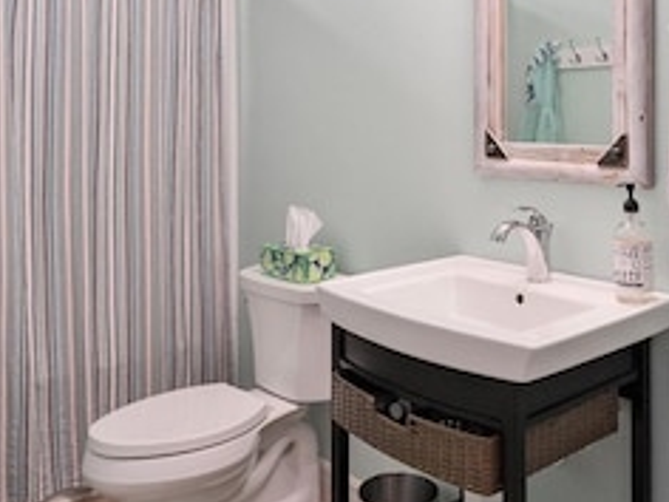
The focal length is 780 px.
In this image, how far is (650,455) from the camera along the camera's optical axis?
5.52ft

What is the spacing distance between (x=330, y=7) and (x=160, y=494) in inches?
58.5

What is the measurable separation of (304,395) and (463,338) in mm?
1075

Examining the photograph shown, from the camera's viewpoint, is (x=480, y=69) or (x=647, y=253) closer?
(x=647, y=253)

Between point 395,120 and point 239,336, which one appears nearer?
point 395,120

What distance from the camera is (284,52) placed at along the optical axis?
269 cm

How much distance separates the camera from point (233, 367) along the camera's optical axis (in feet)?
9.99

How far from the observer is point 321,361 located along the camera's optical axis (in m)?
2.38

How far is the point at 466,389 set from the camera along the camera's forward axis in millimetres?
1466

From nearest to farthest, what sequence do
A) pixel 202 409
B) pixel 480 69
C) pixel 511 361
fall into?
pixel 511 361 < pixel 480 69 < pixel 202 409

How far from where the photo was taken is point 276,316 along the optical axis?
7.97 feet

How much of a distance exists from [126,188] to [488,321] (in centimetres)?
147

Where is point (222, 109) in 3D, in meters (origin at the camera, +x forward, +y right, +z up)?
(2.90, -0.41, 0.54)

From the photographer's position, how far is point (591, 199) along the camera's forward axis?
1733 mm

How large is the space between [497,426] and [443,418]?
13 cm

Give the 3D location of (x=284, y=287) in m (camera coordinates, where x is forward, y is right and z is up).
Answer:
(2.36, -0.14, -0.09)

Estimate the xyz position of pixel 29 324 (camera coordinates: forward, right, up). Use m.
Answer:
(2.65, -0.96, -0.21)

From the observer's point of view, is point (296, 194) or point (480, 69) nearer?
point (480, 69)

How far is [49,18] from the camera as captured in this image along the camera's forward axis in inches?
99.8

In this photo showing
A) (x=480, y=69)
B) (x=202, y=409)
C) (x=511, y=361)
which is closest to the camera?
(x=511, y=361)

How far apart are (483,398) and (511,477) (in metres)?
0.14

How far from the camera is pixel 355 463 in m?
2.58

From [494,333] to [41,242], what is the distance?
69.0 inches
